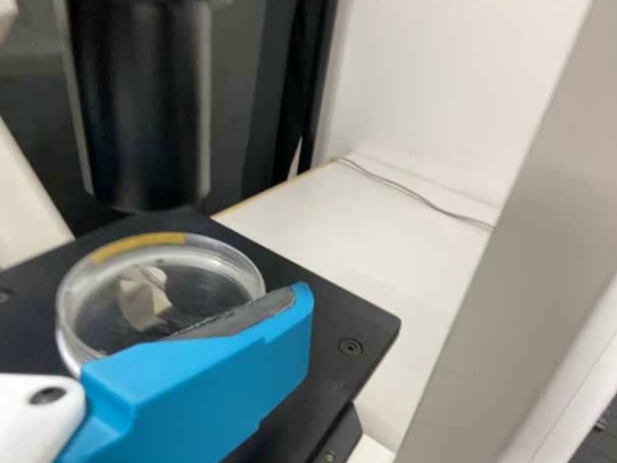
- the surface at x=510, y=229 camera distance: 11.8 cm.
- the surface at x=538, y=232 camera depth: 11.4 cm.
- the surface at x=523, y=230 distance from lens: 11.6 cm.
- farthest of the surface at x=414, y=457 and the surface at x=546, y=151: The surface at x=414, y=457.
